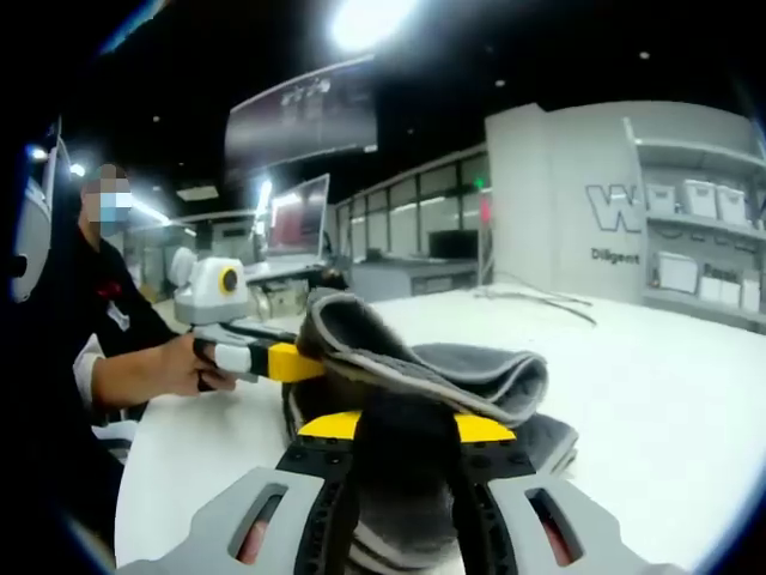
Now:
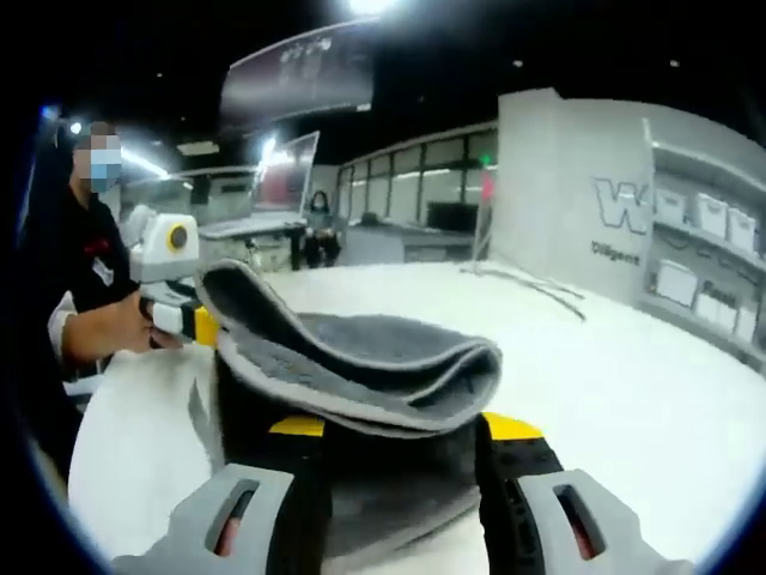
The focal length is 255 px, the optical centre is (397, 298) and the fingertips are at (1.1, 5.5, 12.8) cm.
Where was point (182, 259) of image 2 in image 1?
[233, 302]
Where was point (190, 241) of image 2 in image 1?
[240, 284]
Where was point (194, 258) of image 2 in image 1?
[243, 301]
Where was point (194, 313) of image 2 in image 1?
[267, 351]
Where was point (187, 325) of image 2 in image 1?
[256, 364]
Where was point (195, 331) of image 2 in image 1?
[268, 369]
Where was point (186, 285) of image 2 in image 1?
[239, 327]
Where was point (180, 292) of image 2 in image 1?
[239, 333]
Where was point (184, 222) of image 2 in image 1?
[233, 265]
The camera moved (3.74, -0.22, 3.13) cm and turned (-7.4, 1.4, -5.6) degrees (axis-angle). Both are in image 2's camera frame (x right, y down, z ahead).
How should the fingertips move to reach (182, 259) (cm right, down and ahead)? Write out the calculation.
In image 1: (233, 302)
Lens distortion: too large to triangulate
Depth: about 18.2 cm
Right of the camera: about -21.3 cm
Down from the camera: about -3.9 cm
From the fingertips = (right, down, depth) - fingertips = (-21.3, -3.9, 18.2) - (1.1, 5.5, 12.8) = (-22.4, -9.4, 5.4) cm
Is that point where the fingertips would close? no
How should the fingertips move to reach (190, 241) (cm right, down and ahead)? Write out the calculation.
In image 1: (240, 284)
Lens distortion: too large to triangulate
Depth: about 18.7 cm
Right of the camera: about -20.7 cm
Down from the camera: about -5.7 cm
From the fingertips = (right, down, depth) - fingertips = (-20.7, -5.7, 18.7) - (1.1, 5.5, 12.8) = (-21.8, -11.2, 5.9) cm
Is that point where the fingertips would close? no
